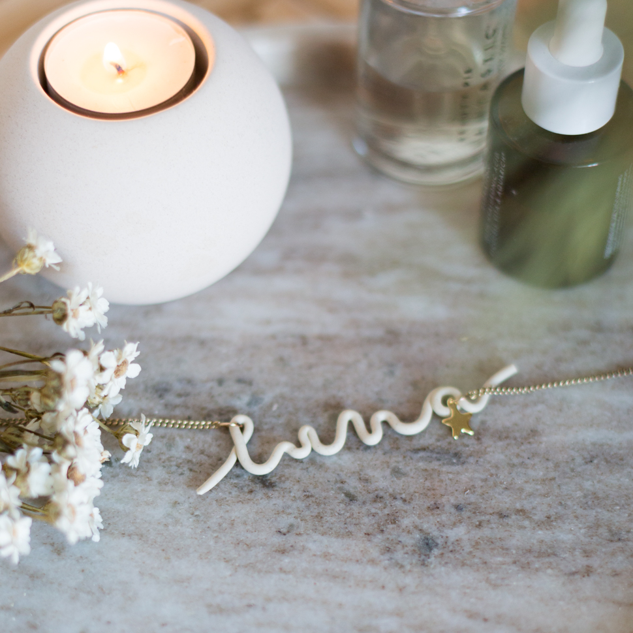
Let me know the length of the lit tealight candle at pixel column 119, row 62.
Maybe 3.5 centimetres.

In this picture, how far from the camera is the clear glass dropper bottle at pixel column 433, row 25?
34.1 centimetres from the camera.

Along the viewing direction, how far away is the delicate gold chain at pixel column 169, row 423?
31.7 centimetres.

Give the depth of the white clay name charm at pixel column 350, row 416 relative to the camera.
Maybe 31.6 centimetres.

how big is the white clay name charm at pixel column 350, row 416 lengthwise
Roughly 8.1 centimetres at its longest.

